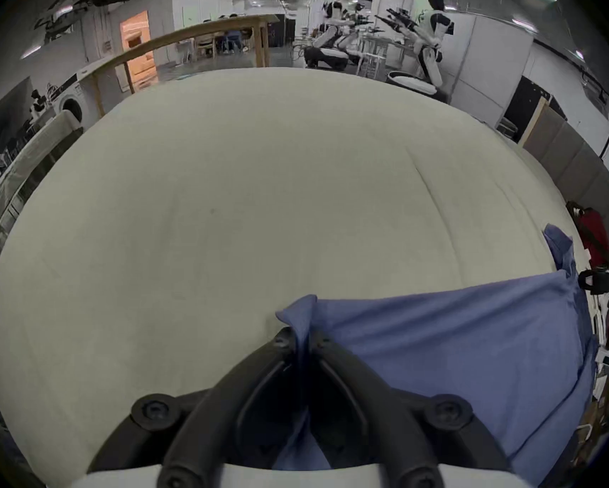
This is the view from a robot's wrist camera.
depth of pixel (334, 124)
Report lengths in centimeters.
Approximately 26.4 cm.
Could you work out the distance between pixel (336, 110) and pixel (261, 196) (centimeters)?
Approximately 24.9 cm.
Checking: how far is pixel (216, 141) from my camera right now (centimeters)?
Approximately 22.3 cm.
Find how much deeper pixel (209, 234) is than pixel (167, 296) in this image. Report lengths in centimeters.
Approximately 2.9 cm.
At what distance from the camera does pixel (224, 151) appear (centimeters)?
Approximately 20.8 cm.
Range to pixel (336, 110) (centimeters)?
Approximately 30.0 cm.
